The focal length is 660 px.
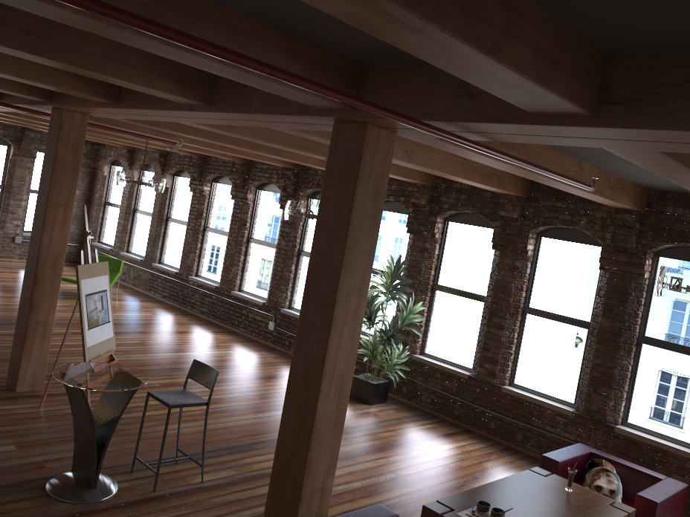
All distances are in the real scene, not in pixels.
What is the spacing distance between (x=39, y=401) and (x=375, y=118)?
5.26 meters

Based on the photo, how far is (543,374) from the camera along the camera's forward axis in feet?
27.3

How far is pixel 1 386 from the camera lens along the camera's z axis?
23.8 feet

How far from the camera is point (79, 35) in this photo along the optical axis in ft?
13.4

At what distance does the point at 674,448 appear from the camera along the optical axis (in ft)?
23.2

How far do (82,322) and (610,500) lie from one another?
503 centimetres

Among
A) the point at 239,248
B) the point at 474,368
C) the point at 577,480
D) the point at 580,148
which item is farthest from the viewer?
the point at 239,248

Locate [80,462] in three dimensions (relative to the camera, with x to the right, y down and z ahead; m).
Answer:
(-2.10, 1.62, 5.33)

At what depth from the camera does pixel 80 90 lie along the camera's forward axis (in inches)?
220

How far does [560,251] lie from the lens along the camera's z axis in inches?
326

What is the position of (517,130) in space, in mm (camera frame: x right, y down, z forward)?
(864, -644, 3274)

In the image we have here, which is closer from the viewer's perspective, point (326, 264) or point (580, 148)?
point (326, 264)

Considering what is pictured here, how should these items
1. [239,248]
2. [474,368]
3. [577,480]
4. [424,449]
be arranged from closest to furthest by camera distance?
[577,480] → [424,449] → [474,368] → [239,248]

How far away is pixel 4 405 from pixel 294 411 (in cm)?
408

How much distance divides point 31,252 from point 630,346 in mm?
6736

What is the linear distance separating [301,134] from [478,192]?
3.89 m

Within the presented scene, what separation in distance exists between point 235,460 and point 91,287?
2233 millimetres

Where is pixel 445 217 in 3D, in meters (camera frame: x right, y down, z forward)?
(1.44, -0.59, 9.43)

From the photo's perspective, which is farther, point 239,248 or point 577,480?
point 239,248

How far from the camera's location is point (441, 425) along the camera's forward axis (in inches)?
344

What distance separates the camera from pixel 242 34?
3.20 meters

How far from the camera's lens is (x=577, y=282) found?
26.6 ft
